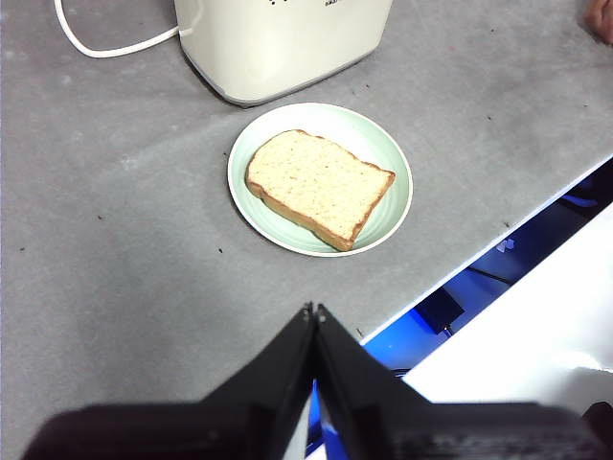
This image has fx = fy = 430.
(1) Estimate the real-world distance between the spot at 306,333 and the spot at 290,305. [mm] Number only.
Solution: 319
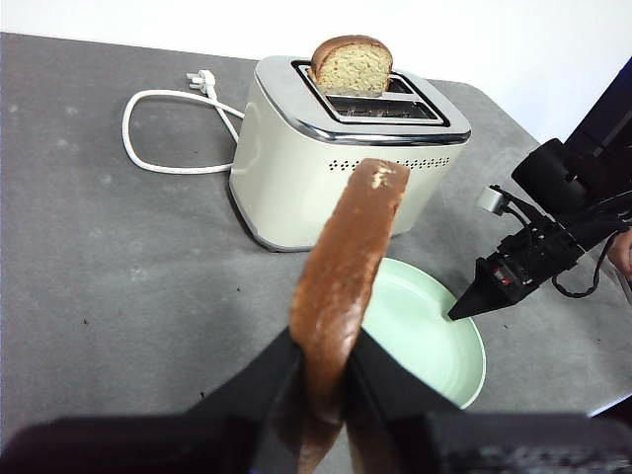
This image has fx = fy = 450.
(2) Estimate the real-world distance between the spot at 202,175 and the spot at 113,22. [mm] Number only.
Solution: 345
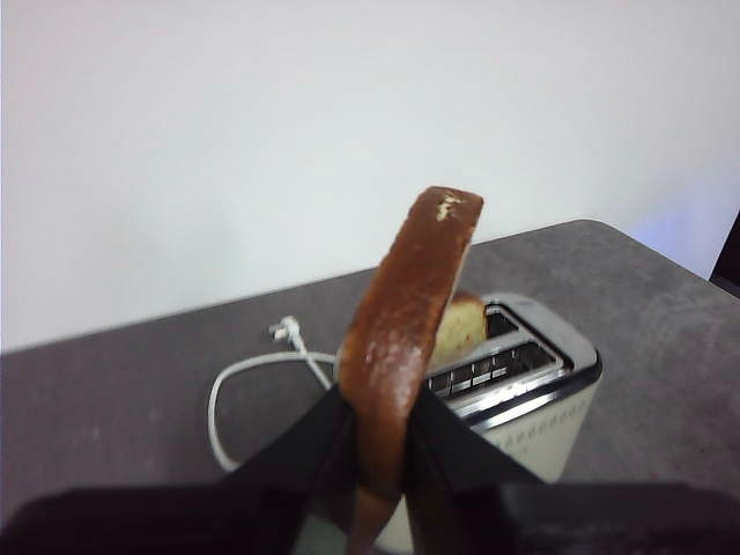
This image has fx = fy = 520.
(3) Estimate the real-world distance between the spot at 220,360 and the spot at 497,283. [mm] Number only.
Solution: 500
